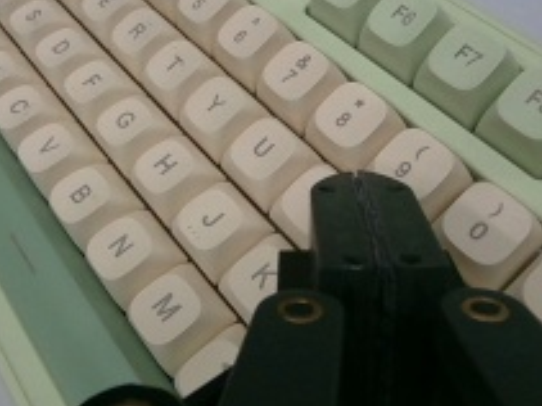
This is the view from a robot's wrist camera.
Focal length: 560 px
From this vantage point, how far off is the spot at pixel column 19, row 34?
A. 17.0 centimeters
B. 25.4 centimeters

A. 17.0 centimeters

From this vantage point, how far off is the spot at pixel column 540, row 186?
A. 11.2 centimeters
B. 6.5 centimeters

A. 11.2 centimeters

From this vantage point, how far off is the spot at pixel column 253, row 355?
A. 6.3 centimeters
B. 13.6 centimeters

A. 6.3 centimeters

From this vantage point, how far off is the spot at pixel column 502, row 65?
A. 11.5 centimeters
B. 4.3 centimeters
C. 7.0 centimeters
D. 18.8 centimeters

A. 11.5 centimeters

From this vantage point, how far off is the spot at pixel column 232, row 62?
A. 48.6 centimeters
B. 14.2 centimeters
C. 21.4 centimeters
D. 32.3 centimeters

B. 14.2 centimeters

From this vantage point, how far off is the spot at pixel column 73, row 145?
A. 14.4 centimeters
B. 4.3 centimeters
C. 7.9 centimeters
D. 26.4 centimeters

A. 14.4 centimeters

